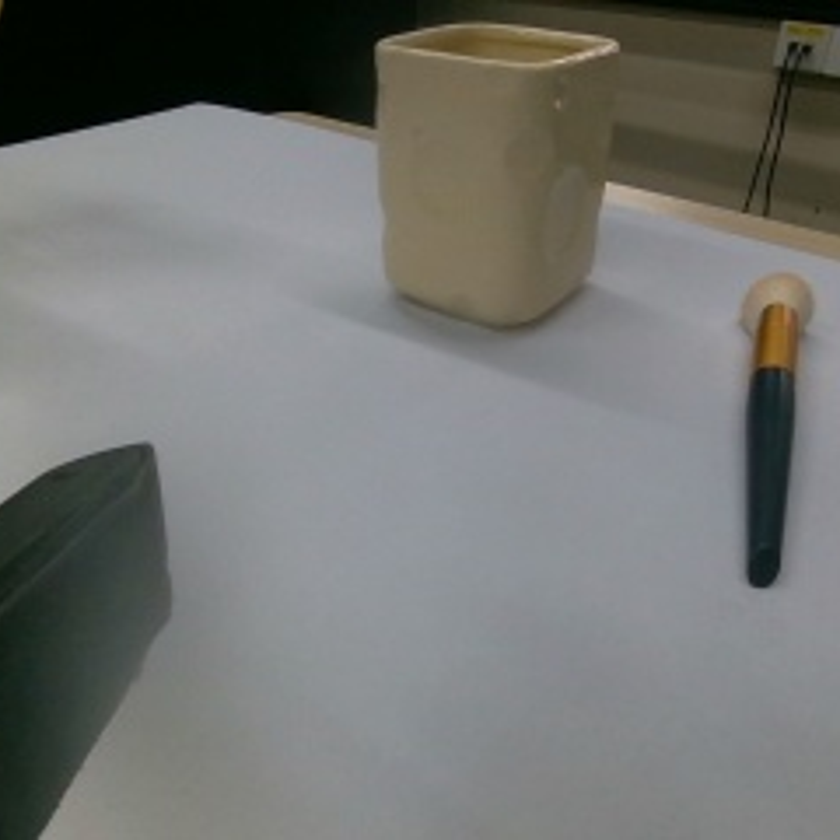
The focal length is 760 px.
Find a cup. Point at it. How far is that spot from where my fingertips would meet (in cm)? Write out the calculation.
Where the fingertips would meet: pixel (524, 462), depth ≈ 11.2 cm
Cup: pixel (495, 166), depth ≈ 28.5 cm
Forward = object depth − fingertip depth = 28.5 − 11.2 = 17.3 cm
Right of the fingertips ≈ 0.3 cm
Down from the fingertips ≈ -10.1 cm
Straight-line distance = √(forward² + right² + down²) = √(17.3² + 0.3² + (-10.1)²) = 20.0 cm
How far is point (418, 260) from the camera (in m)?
0.331
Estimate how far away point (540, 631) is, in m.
0.198
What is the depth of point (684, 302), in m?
0.359
